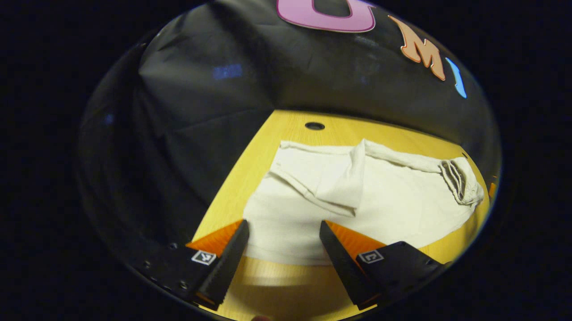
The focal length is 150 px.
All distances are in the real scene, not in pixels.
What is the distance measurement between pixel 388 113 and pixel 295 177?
1.524 feet

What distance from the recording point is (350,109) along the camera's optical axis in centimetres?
43.0

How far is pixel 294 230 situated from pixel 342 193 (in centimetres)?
8.8

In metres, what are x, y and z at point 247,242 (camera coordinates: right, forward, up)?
(-0.041, 0.131, -0.100)

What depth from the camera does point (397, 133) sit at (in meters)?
0.39

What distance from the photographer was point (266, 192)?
197 mm

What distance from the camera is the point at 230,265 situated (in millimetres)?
71

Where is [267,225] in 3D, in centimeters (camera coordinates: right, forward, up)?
(-2.1, 15.2, -8.3)

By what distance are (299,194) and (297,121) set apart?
0.30 meters

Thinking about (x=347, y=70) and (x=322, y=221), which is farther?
(x=347, y=70)

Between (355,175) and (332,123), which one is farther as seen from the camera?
(332,123)

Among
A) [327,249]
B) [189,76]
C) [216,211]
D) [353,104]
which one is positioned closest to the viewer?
[327,249]

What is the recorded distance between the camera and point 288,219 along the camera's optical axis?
15.9 centimetres

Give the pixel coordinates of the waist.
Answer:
(460,181)

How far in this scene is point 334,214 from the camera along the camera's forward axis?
16.4 cm

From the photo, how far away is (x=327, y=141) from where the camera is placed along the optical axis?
0.33 meters

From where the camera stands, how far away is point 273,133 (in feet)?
1.20

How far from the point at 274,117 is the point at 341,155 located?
284mm
